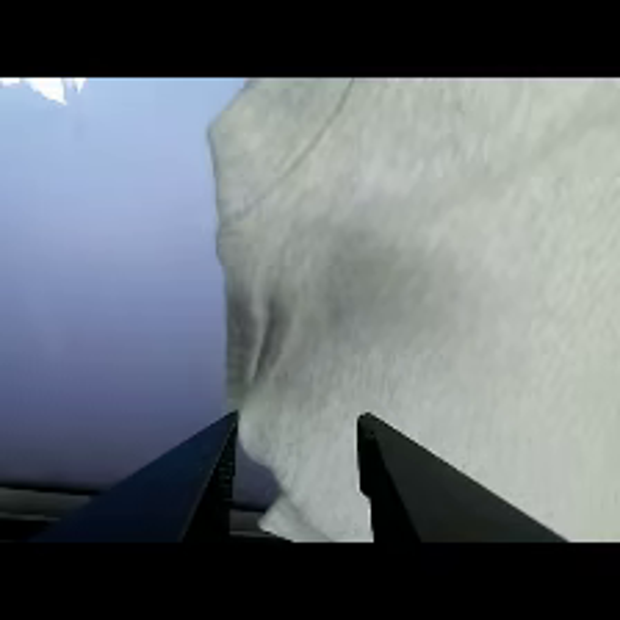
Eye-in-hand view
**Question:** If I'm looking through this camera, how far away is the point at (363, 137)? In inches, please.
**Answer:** 8.4 inches.

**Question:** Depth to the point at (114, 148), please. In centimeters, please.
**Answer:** 18.9 centimeters.

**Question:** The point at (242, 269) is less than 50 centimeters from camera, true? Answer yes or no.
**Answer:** Yes.

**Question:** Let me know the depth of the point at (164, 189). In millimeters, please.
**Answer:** 199 millimeters.

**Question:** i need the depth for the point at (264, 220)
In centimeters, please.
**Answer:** 21.7 centimeters.

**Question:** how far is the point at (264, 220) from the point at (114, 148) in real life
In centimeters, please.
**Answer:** 5.3 centimeters.

